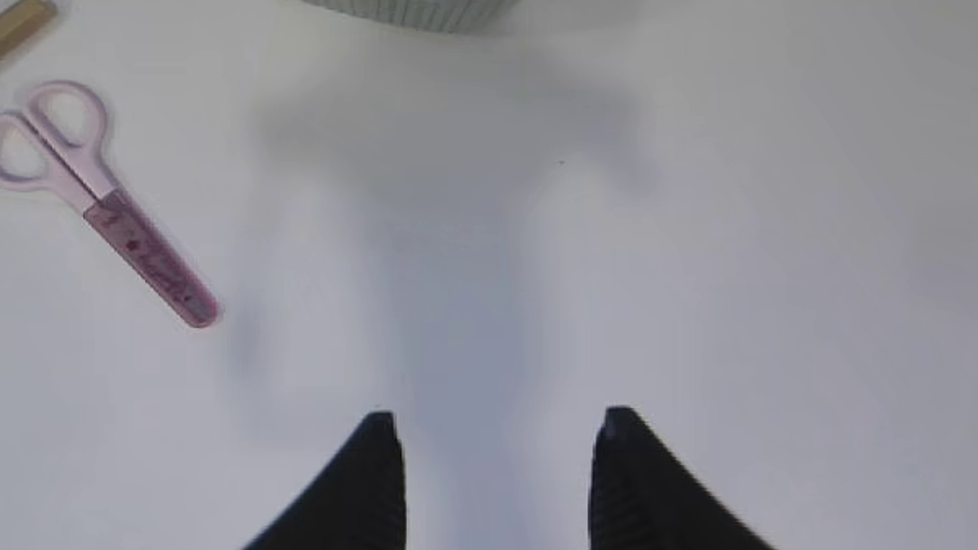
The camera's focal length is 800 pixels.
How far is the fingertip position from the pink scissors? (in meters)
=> approximately 0.296 meters
